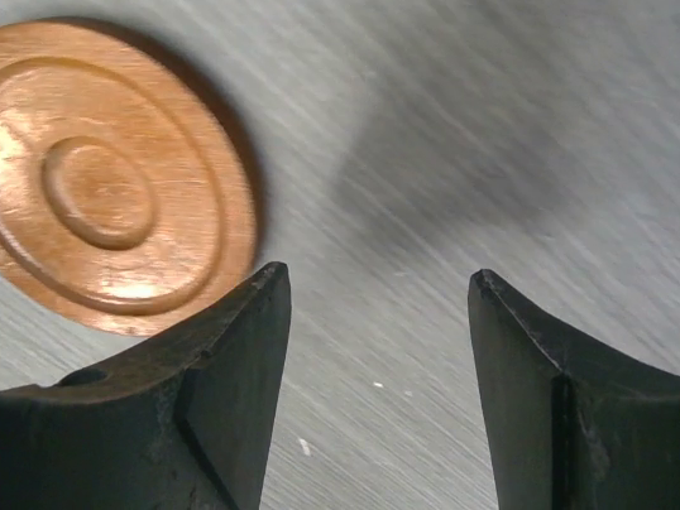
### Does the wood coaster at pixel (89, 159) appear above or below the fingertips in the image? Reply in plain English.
The wood coaster at pixel (89, 159) appears above the fingertips in the image.

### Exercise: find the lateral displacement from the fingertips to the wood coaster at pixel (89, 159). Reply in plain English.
93 mm left, roughly.

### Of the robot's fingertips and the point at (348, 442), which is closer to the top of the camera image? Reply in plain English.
The robot's fingertips are nearer the top of the camera image than the point at (348, 442).

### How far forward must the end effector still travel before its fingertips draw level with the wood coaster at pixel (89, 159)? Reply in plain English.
Around 43 mm forward.

